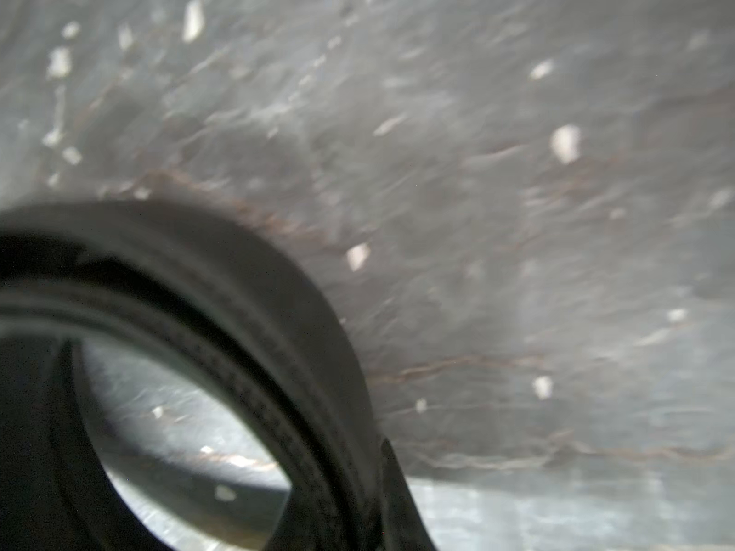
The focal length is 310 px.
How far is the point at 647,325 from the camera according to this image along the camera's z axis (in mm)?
77

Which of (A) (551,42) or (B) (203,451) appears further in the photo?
(B) (203,451)

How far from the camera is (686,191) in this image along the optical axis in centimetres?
6.8

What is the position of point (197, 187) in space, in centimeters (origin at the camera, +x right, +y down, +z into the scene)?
(-4.4, -2.1, 7.7)

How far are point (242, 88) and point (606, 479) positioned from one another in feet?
0.447

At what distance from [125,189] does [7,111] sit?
35 mm

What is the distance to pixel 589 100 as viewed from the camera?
0.212 feet

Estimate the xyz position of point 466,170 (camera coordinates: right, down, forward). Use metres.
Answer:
(0.022, -0.022, 0.070)

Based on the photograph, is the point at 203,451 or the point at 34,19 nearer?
the point at 34,19

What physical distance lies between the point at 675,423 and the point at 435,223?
0.080 metres

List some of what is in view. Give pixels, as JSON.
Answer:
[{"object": "rolled belt", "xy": [262, 306]}]

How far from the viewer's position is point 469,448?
0.303 feet

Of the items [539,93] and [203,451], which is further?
[203,451]

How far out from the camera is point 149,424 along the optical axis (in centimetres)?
10.2

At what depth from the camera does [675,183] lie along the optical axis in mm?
68

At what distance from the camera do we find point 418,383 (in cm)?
8.8

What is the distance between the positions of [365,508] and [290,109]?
8.7cm

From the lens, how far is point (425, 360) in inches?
3.36
